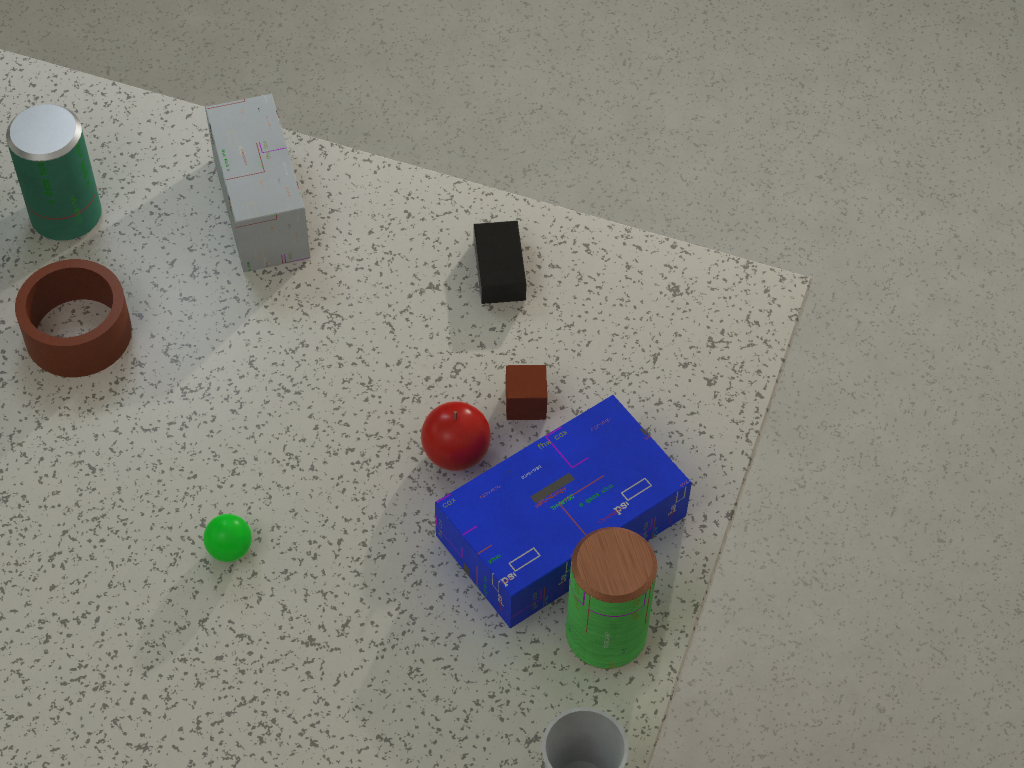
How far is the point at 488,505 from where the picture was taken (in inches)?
64.00

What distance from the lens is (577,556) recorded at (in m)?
1.53

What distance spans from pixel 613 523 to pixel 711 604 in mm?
897

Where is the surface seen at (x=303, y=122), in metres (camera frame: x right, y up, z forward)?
(-0.305, 0.383, 2.917)

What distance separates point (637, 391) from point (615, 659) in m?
0.27

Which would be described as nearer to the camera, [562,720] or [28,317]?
[562,720]

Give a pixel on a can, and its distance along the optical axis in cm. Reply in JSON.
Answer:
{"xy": [610, 597], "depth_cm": 150.8}

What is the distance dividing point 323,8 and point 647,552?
171.8 centimetres

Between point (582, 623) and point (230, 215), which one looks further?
point (230, 215)

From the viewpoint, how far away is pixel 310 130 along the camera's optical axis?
2.91 m

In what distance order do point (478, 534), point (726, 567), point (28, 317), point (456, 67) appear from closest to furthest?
point (478, 534)
point (28, 317)
point (726, 567)
point (456, 67)

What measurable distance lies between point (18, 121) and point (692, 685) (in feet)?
3.63

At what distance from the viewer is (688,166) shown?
2.88 metres

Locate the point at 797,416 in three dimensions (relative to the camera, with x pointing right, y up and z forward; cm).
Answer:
(37.9, -4.3, 264.3)

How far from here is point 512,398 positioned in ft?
5.61

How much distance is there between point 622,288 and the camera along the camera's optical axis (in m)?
1.82

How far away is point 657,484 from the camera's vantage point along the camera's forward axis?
1.64 meters

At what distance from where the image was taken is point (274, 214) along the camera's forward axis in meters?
1.77
